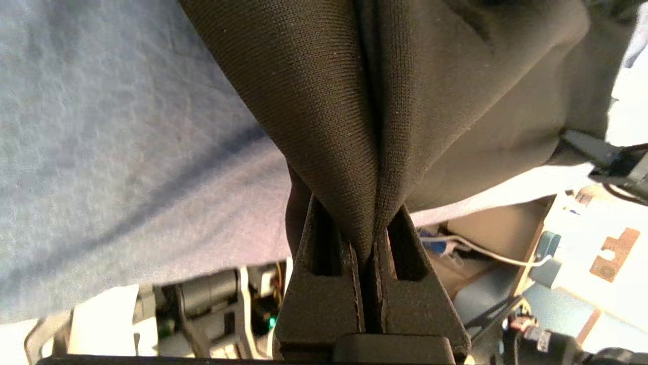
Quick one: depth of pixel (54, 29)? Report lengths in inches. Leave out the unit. 4.8
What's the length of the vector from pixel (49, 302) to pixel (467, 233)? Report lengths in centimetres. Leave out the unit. 146.0
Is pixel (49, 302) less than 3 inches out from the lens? Nope
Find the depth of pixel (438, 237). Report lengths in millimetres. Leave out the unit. 1452
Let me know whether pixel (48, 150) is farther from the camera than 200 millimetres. Nope
